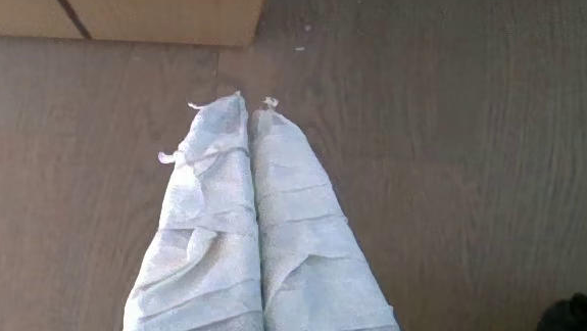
So how far away from us is the point at (445, 237) in this picture?
Depth: 27.8 inches.
the depth at the point at (225, 71)?
26.8 inches or so.
Distance of the point at (584, 223) from the lens?
It's 28.6 inches away.
Estimate how far from the lens the point at (161, 131) is.
I'd estimate 26.3 inches.
camera to the point at (159, 92) distance pls
Approximately 26.3 inches.
